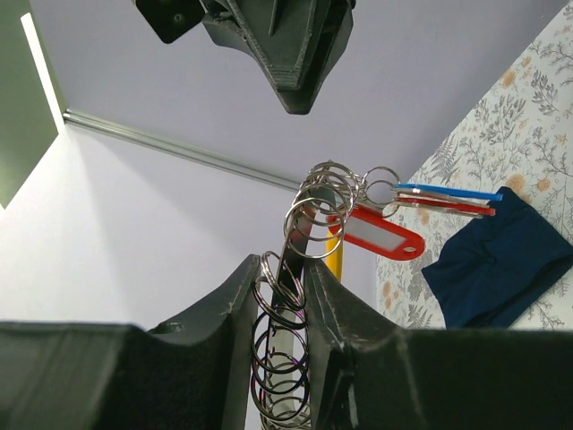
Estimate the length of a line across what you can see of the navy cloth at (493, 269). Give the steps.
Real size ≈ 21.0 cm
Endpoints: (444, 318), (544, 219)
Apparent size = √((544 - 444)² + (318 - 219)²) = 141 px
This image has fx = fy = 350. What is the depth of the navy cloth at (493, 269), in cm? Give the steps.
Depth = focal length · real size / apparent size = 350 · 21.0 / 141 = 52.1 cm
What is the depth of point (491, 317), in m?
0.494
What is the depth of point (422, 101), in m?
0.784
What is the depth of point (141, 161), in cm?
95.2
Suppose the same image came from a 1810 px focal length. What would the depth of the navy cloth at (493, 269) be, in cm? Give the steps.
Depth = focal length · real size / apparent size = 1810 · 21.0 / 141 = 269.6 cm
